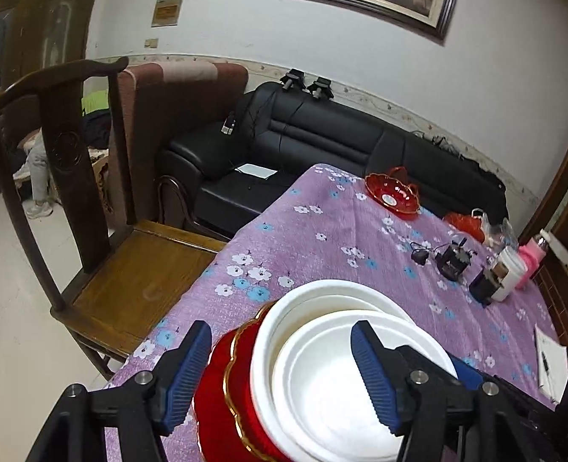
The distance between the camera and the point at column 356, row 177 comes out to 68.7 centimetres.
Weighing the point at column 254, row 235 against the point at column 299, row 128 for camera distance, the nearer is the point at column 254, row 235.
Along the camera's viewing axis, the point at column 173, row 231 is 75.8 centimetres out.
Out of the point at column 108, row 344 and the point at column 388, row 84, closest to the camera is the point at column 108, row 344.
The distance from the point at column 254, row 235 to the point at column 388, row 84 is 154.1 centimetres.
